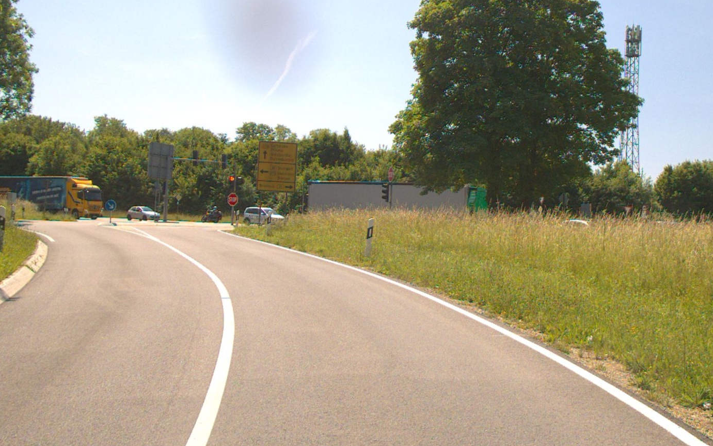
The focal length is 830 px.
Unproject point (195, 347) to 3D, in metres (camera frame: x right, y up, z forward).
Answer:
(-1.64, -1.20, 8.69)

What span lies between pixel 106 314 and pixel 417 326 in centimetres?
424

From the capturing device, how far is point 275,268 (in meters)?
17.7

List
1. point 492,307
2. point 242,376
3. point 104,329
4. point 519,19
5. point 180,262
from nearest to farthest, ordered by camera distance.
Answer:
point 242,376 → point 104,329 → point 492,307 → point 180,262 → point 519,19

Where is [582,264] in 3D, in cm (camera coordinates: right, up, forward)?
(429, -76, 1564)

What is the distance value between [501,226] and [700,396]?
17.3 metres

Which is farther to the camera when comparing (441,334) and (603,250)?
(603,250)

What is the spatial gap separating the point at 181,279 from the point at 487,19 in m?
25.9

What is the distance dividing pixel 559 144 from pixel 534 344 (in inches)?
1354

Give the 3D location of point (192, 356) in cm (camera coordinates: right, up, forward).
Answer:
(-159, -124, 833)

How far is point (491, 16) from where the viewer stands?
37496 millimetres

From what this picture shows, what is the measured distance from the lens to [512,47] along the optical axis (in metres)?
38.2

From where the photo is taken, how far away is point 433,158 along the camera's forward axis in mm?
37371

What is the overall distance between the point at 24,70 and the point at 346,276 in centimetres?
3343

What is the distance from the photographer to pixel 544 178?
38.8 metres

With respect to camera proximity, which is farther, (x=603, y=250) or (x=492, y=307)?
(x=603, y=250)

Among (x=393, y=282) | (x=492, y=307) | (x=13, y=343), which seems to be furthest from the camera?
(x=393, y=282)

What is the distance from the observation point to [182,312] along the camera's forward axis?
11271mm

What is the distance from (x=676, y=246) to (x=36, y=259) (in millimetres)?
13022

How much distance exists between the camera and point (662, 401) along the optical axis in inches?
247

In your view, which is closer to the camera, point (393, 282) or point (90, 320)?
point (90, 320)

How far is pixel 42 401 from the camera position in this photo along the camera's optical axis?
6.57 meters

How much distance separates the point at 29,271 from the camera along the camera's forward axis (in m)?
16.0
